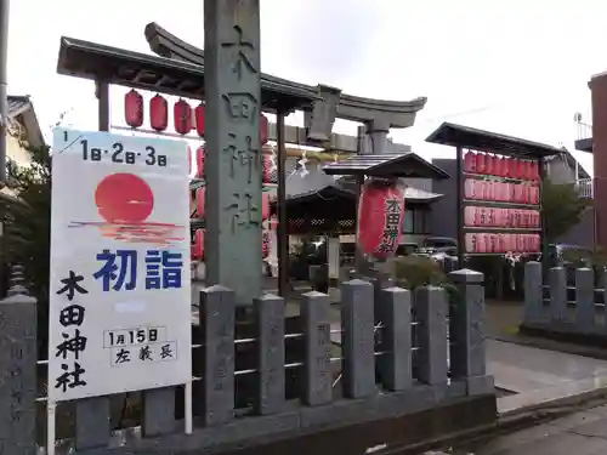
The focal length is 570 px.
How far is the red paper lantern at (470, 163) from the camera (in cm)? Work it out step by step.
Opposite edges: (469, 150), (469, 172)
Real size ≈ 41.7 cm
Size in the image = 172 − 150 = 22 px
Distance from the camera = focal length × real size ÷ size in the image = 570 × 41.7 ÷ 22 = 1080.4 cm
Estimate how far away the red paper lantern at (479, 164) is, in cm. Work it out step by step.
Opposite edges: (480, 153), (480, 173)
Real size ≈ 39.4 cm
Size in the image = 173 − 153 = 20 px
Distance from the camera = focal length × real size ÷ size in the image = 570 × 39.4 ÷ 20 = 1122.9 cm
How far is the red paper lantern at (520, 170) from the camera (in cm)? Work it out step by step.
Opposite edges: (521, 159), (519, 178)
Real size ≈ 39.5 cm
Size in the image = √((521 − 519)² + (178 − 159)²) = 19 px
Distance from the camera = focal length × real size ÷ size in the image = 570 × 39.5 ÷ 19 = 1185.0 cm
